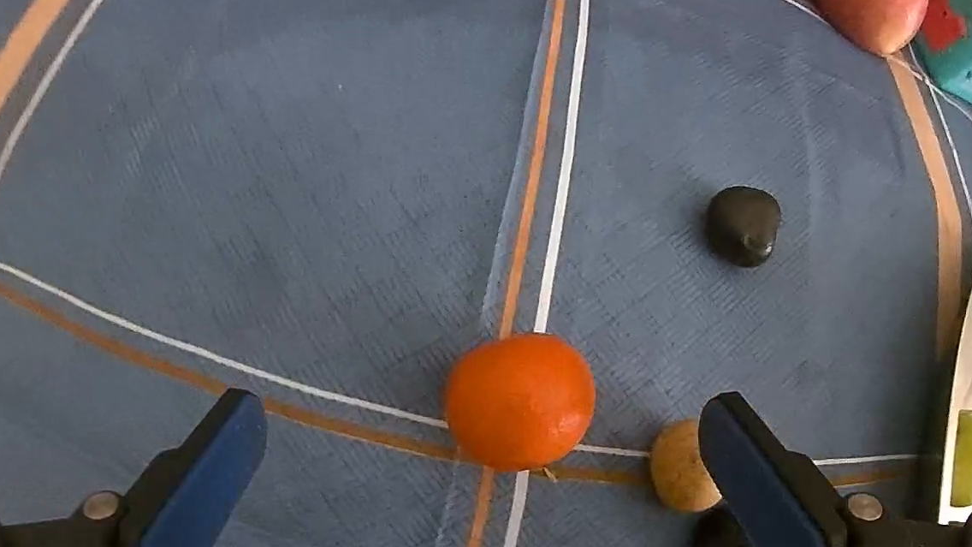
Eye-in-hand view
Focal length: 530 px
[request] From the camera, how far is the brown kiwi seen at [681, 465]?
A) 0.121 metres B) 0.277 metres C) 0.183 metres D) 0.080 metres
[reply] A
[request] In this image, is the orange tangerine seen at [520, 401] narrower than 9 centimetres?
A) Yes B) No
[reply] A
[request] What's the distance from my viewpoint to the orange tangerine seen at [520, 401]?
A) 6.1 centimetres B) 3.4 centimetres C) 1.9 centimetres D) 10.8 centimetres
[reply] D
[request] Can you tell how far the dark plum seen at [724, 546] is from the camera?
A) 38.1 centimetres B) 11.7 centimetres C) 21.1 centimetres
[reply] B
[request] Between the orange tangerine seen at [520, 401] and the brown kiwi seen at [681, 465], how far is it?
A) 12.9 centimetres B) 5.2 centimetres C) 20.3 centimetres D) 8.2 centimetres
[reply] B
